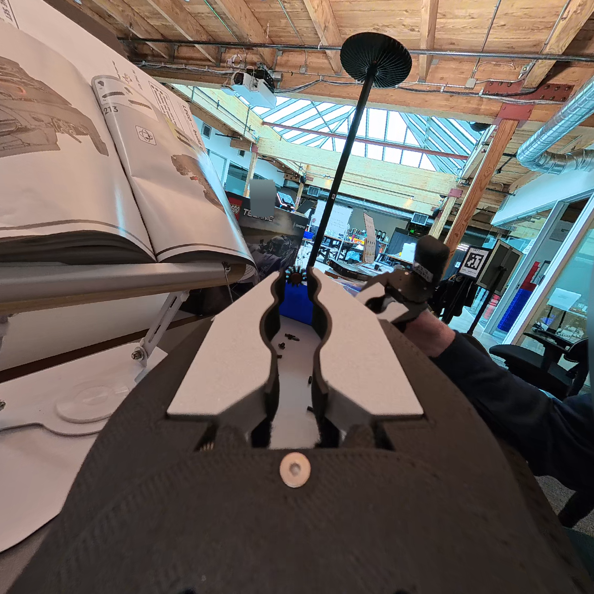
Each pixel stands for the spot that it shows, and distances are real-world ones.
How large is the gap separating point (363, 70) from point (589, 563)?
2031mm

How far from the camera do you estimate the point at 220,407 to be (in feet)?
0.211

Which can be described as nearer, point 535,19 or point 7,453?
point 7,453

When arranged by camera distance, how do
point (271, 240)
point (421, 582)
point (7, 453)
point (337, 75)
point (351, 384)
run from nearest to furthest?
point (421, 582), point (351, 384), point (7, 453), point (271, 240), point (337, 75)

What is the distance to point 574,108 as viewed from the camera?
7.615 ft

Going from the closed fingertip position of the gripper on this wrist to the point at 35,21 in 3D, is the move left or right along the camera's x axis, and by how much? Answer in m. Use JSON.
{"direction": "left", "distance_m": 0.236}

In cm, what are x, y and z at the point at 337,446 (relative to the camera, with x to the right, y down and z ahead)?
(5.2, 18.9, 31.5)

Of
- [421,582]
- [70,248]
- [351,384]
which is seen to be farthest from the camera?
[70,248]

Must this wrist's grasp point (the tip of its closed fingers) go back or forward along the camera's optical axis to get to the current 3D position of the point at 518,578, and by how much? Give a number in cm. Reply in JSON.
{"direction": "back", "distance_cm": 11.4}

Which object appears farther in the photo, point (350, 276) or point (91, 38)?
point (350, 276)

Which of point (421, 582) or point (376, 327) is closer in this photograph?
point (421, 582)

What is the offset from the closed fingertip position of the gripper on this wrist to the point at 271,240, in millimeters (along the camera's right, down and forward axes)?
(-67, -133, 506)

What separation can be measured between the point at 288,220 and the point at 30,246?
601 millimetres

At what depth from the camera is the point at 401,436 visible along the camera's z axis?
0.058 metres

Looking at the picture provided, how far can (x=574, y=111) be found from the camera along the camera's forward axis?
7.718 ft

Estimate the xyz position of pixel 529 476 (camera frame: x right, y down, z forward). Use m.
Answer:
(0.320, 0.248, 0.343)

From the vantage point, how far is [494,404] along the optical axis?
416mm

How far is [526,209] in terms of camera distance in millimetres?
4734

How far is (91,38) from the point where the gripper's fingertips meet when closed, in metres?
0.369

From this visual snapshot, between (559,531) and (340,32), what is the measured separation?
16.184 ft

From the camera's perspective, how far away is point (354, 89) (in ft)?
12.557

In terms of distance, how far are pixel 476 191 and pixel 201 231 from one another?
427.1 centimetres

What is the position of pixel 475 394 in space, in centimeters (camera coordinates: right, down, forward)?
(30.8, 16.9, 43.0)

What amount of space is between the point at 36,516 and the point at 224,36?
6.089m

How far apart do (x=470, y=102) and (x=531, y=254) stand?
2647 millimetres

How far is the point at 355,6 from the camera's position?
2.947 metres

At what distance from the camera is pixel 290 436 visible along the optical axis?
1.017ft
